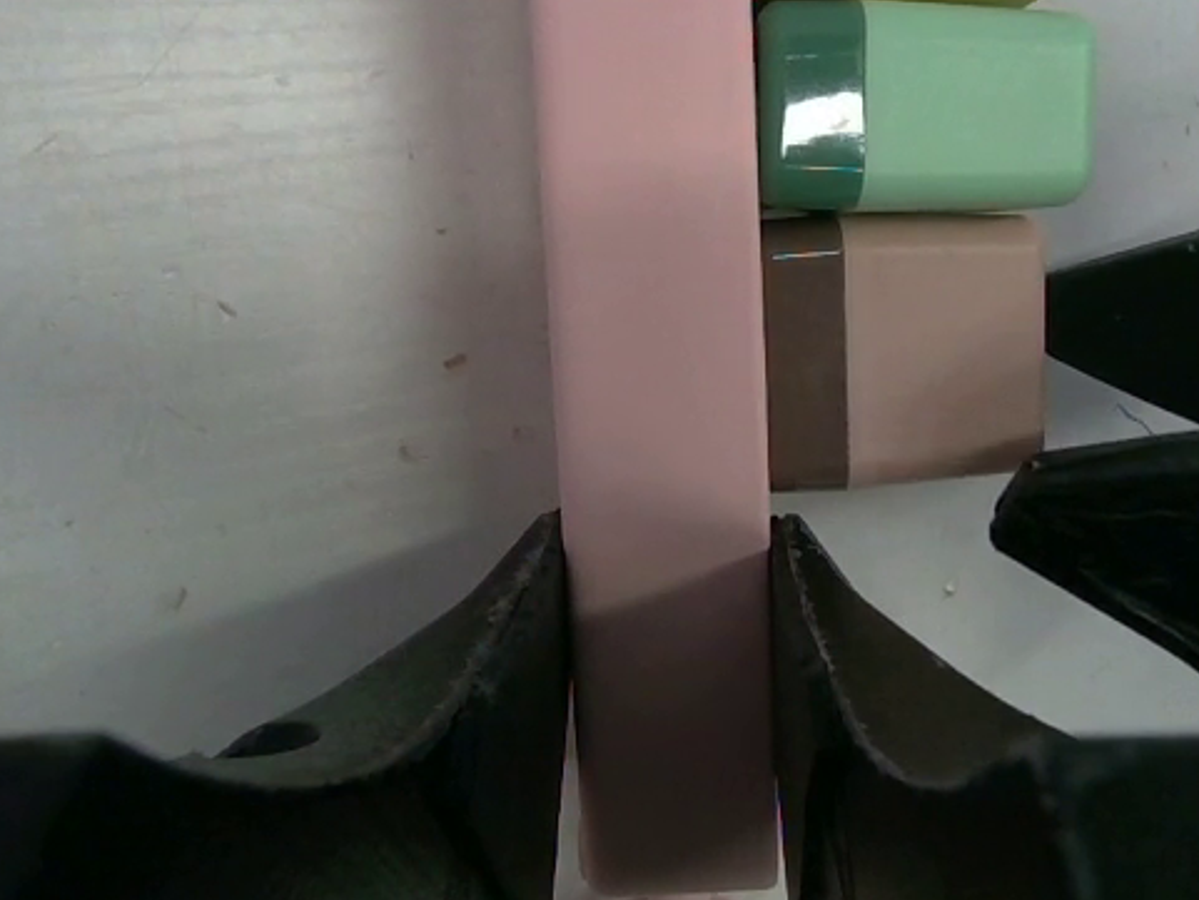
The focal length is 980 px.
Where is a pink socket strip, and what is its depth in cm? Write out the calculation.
Pixel: (646, 138)
Endpoints: (550, 330), (762, 320)
Size in pixels = sqrt((762 - 550)^2 + (330 - 320)^2) = 212 px
Actual size: about 2.6 cm
Depth = focal length * actual size / size in pixels = 980 * 2.6 / 212 = 12.0 cm
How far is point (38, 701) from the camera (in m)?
0.12
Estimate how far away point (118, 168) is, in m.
0.12
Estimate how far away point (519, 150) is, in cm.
15.3
